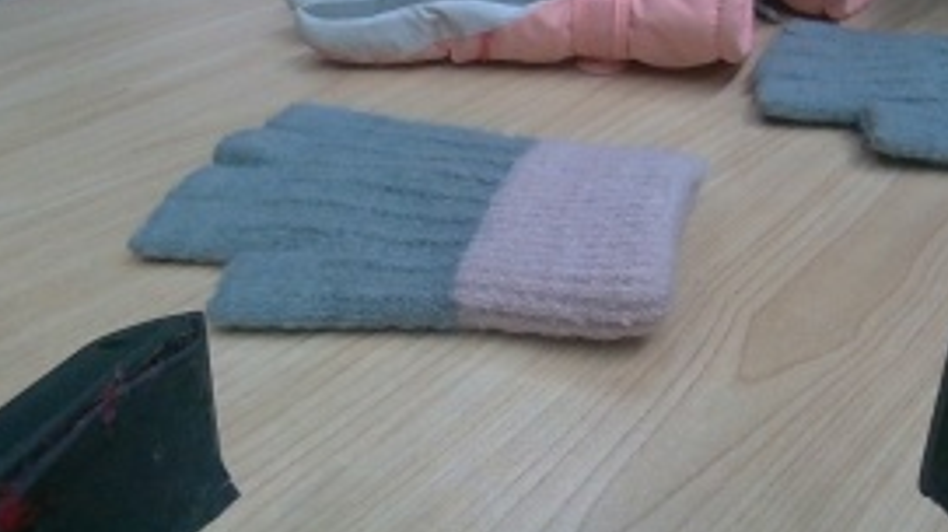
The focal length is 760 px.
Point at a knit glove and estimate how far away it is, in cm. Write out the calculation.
Position in the image: (379, 222)
Edge pixels: (156, 213), (681, 228)
Apparent size = √((681 - 156)² + (228 - 213)²) = 525 px
Real size ≈ 15.4 cm
Distance = focal length · real size / apparent size = 760 · 15.4 / 525 = 22.3 cm
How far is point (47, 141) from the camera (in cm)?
28.7
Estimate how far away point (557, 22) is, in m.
0.29
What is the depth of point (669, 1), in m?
0.28
